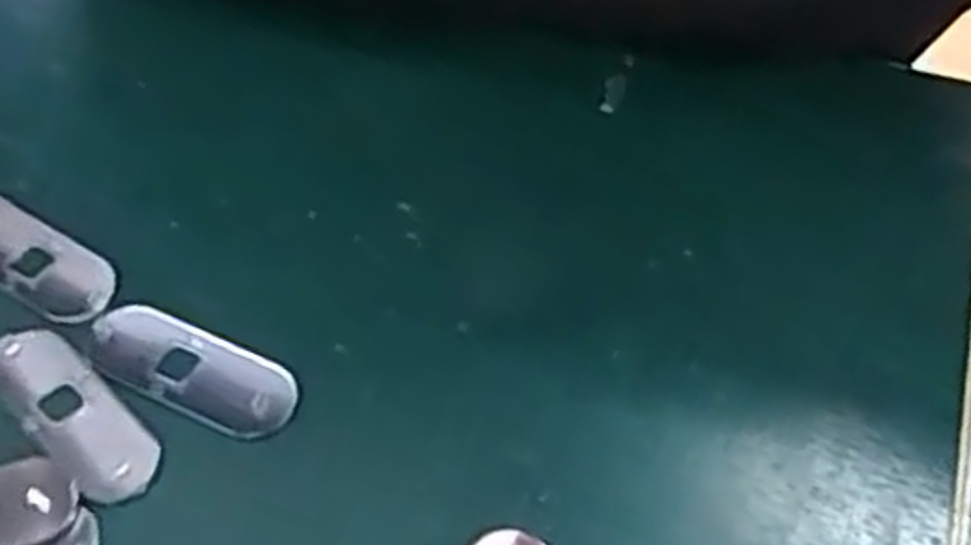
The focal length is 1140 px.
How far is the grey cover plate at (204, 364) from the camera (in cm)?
25.4
